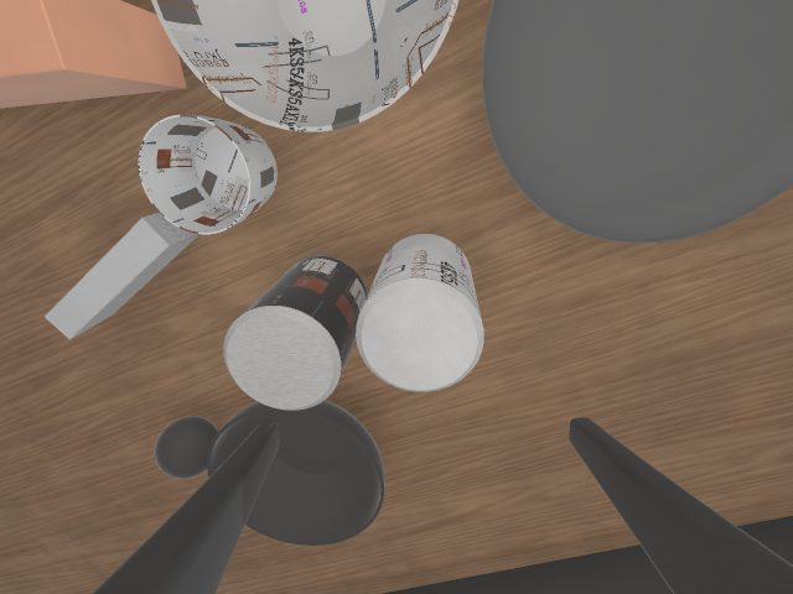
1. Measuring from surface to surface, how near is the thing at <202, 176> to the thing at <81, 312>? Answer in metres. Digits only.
0.022
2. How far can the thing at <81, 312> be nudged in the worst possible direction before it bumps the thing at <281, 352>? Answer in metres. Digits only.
0.075
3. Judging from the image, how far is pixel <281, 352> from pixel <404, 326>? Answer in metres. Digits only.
0.076
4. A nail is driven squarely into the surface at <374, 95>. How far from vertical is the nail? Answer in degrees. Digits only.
61
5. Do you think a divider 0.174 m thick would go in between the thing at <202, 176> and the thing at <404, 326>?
no
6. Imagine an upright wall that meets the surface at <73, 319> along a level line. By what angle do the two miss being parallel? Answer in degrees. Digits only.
90
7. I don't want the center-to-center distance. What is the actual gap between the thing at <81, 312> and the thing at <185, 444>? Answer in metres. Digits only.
0.111
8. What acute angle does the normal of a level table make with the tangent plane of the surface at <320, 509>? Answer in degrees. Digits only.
36
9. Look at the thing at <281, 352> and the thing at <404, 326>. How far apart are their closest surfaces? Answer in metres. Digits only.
0.012
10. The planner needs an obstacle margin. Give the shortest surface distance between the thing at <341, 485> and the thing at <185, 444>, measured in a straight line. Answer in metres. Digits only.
0.009
